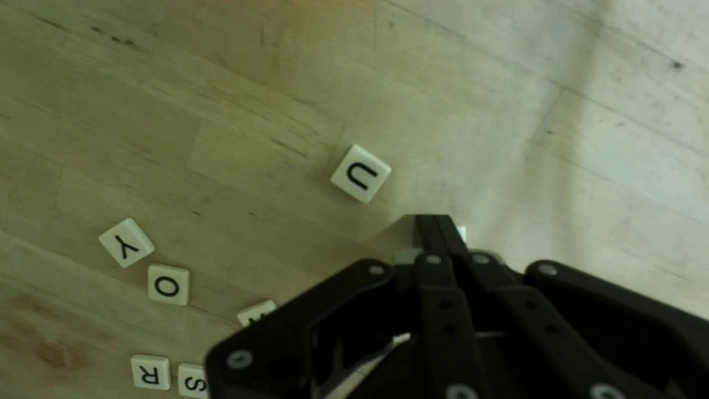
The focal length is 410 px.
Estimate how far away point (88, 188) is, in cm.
18.3
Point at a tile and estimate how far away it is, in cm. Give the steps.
Pixel: (126, 243)
Opposite edges: (114, 227), (139, 259)
Apparent size = sqrt((139 - 114)^2 + (259 - 227)^2) = 41 px
Actual size ≈ 1.8 cm
Depth = focal length * actual size / apparent size = 410 * 1.8 / 41 = 18.0 cm
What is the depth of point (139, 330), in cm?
20.8
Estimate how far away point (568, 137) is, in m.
0.158
